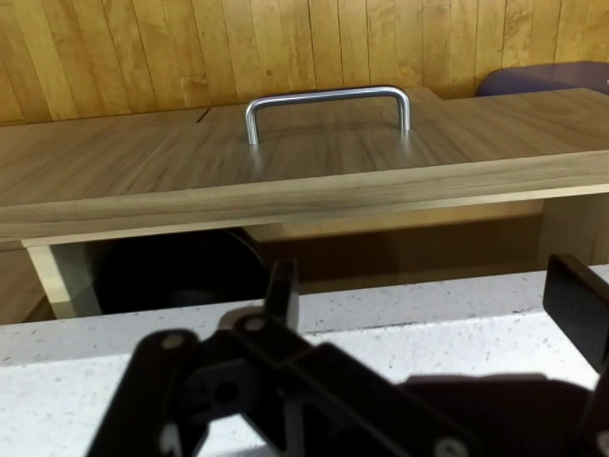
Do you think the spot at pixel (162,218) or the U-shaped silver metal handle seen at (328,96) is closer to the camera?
The spot at pixel (162,218)

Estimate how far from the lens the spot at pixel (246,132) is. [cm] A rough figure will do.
About 34 cm

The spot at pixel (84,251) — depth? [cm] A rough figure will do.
About 31 cm

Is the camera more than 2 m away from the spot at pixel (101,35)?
Nope

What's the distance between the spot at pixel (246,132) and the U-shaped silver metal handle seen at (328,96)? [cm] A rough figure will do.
About 7 cm

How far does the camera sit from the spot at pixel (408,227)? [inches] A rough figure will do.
About 15 in

